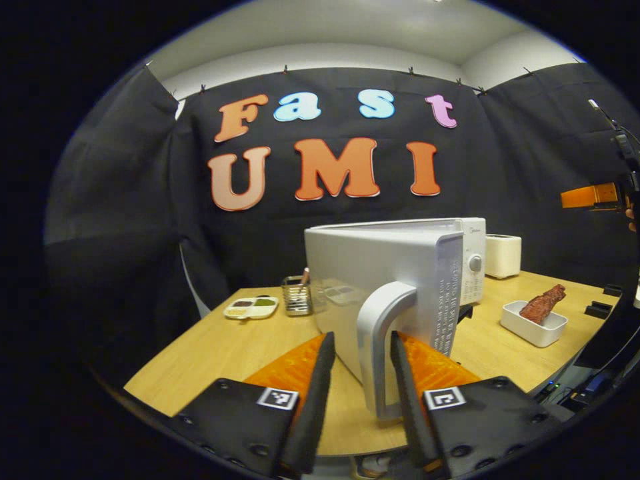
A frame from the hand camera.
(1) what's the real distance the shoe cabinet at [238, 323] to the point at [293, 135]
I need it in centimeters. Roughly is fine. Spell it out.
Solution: shoe cabinet not found
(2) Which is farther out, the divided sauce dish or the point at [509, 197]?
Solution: the point at [509, 197]
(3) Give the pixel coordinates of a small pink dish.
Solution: can't see any small pink dish
